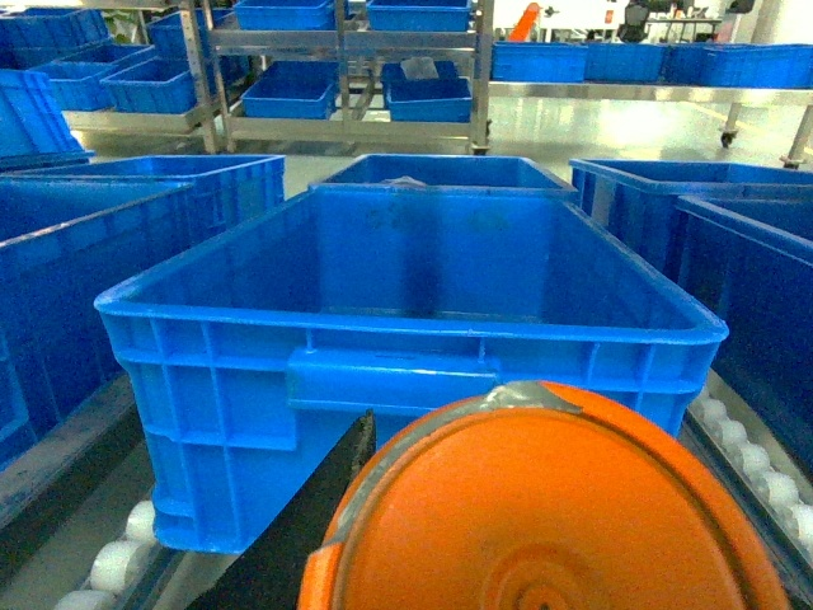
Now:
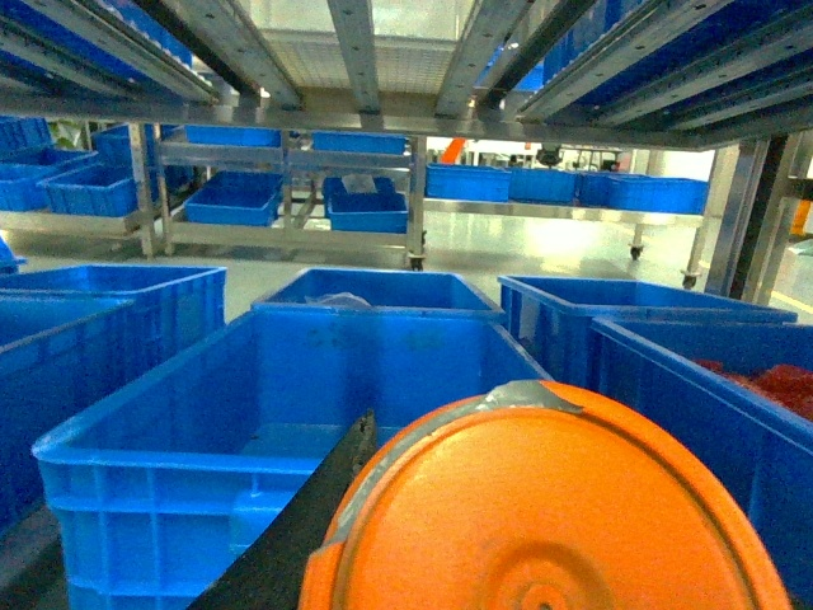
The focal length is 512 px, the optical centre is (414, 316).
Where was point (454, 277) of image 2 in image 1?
[521, 161]
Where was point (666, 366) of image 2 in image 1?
[764, 242]
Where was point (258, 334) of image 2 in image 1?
[316, 214]
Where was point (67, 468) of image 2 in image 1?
[129, 321]
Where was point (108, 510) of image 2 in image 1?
[170, 363]
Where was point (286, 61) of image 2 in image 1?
out of view
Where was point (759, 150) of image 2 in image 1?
out of view
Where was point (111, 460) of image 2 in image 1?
[166, 313]
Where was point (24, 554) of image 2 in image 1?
[113, 411]
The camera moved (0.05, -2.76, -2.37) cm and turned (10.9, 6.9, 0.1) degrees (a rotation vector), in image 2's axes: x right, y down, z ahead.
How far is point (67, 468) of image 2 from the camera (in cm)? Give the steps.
Match in image 1: (129, 321)
Lens distortion: small
Without the rotation = (129, 321) rotated by (-10.9, -6.9, -0.1) degrees = (35, 425)
Shift in y = 425 - 468 = -43 px
Pixels from centre = 425 - 316 = 109 px
Depth = (focal length * move down - pixels from centre * move ahead) / shift = (512 * (-2.76) - 109 * (-2.37)) / (-43) = (-1413.12 - (-258.33)) / (-43) = -1154.79 / (-43) = 26.9 cm
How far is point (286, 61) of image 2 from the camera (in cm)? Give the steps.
Match in image 1: out of view, so can't triangulate
Depth by eye ≈ 76.2 cm
